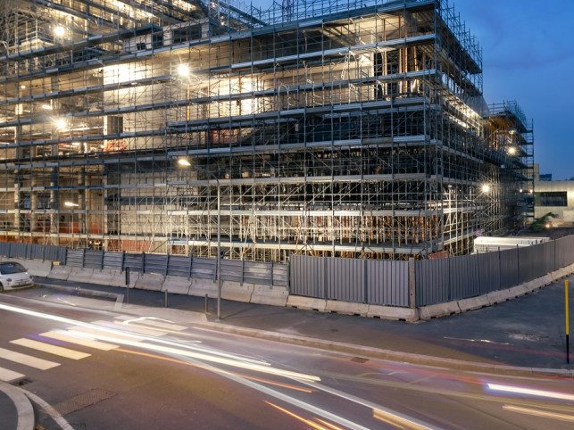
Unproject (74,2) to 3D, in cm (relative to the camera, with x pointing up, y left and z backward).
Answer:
(2683, 2600, -5812)

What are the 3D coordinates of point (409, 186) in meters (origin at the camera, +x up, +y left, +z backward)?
(1.52, -6.67, -22.34)

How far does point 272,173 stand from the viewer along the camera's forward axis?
25690mm

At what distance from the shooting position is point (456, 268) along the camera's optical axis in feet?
54.2

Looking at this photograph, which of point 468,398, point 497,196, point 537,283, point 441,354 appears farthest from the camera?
point 497,196

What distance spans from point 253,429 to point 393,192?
15.2 m

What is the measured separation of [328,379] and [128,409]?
176 inches

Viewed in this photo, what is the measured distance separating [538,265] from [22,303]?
24.6 meters

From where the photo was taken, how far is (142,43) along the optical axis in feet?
111

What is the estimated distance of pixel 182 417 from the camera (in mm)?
9084

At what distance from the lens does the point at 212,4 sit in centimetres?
4035

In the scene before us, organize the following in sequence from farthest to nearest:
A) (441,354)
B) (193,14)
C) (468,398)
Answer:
(193,14) → (441,354) → (468,398)

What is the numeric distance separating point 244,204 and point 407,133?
10.6m

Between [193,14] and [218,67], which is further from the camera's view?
[193,14]

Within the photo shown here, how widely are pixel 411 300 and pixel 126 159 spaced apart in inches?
930

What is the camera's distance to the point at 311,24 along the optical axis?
23.6 metres

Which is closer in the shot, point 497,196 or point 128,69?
point 128,69

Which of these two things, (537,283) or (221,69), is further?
(221,69)

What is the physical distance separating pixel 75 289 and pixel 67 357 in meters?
10.6

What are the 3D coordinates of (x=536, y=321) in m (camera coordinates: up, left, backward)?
(-3.79, -8.95, -14.33)

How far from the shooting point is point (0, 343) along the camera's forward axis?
15390mm

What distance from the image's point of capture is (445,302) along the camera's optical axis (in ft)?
52.9

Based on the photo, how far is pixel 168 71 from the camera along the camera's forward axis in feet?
104
